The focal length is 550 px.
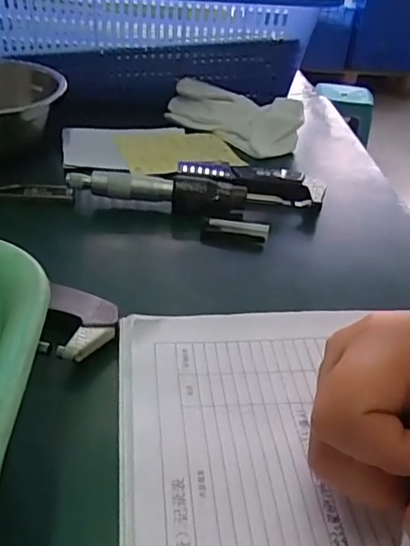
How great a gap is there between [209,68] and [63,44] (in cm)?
12.6

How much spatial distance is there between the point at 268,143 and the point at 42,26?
0.689 ft

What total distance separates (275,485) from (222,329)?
0.092m

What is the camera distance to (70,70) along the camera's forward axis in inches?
19.58

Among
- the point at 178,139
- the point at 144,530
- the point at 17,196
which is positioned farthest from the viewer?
the point at 178,139

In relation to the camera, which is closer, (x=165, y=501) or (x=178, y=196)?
(x=165, y=501)

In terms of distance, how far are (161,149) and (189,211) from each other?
0.342ft

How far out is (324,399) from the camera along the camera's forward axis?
0.166 m

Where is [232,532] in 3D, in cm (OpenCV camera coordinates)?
(1.0, 9.4, 19.1)

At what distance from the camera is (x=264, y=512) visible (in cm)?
19.9

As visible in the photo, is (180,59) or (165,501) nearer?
(165,501)

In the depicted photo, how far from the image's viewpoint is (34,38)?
0.480 meters

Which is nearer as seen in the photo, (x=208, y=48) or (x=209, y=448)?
(x=209, y=448)

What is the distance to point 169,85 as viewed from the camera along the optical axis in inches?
20.37

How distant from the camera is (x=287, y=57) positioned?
1.675 feet

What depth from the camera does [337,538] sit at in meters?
0.193

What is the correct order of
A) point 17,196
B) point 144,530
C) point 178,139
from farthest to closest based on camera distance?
point 178,139 > point 17,196 > point 144,530

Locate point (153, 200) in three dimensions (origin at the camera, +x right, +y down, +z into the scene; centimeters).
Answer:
(-3.5, -4.9, 38.3)

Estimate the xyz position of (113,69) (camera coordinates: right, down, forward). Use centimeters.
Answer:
(-8.1, -17.9, 50.3)

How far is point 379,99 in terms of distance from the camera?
2.554 meters

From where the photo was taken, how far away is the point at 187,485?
0.205 metres

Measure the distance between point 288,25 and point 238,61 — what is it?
0.168 feet

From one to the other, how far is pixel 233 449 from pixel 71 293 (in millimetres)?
122
